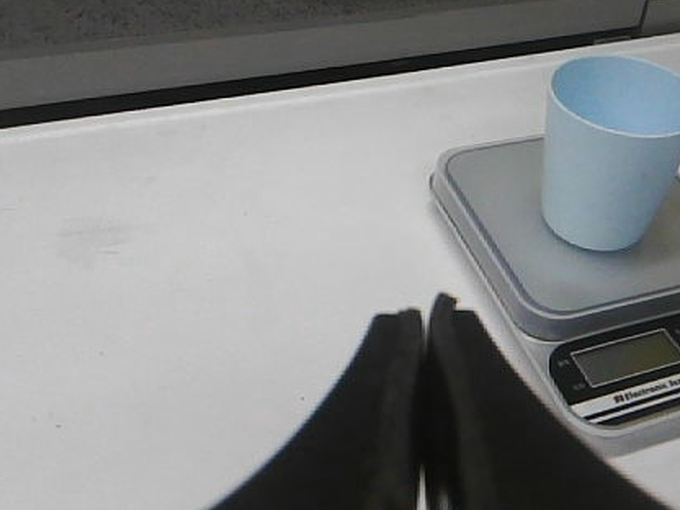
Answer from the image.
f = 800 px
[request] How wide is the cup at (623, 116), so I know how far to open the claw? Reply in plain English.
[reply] The span of the cup at (623, 116) from edge to edge is 6.7cm.
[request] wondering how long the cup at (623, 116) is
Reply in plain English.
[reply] Based on the photo, the length of the cup at (623, 116) is estimated at 10.0cm.
